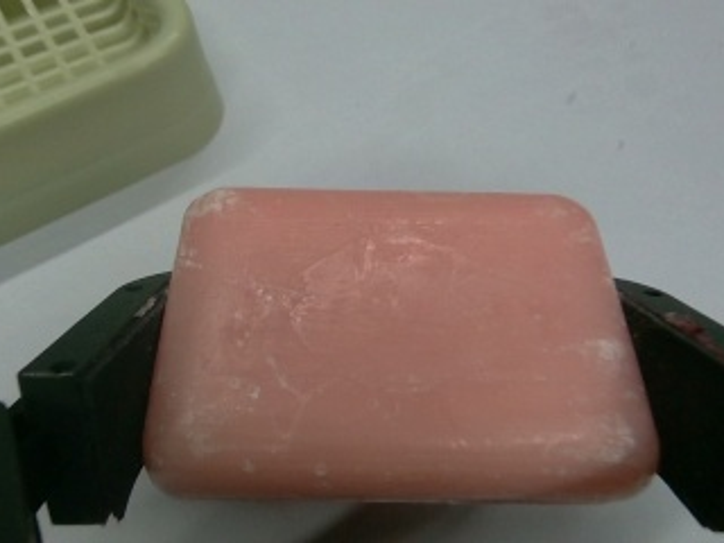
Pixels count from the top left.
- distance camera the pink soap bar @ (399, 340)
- Somewhere near 2.8 inches.
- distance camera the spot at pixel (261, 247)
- Somewhere near 3.1 inches.
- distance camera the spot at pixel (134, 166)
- Somewhere near 5.3 inches.
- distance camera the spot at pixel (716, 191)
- Somewhere near 5.8 inches.
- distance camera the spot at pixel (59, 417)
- Somewhere near 2.4 inches.
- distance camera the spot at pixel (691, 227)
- Somewhere near 5.6 inches.
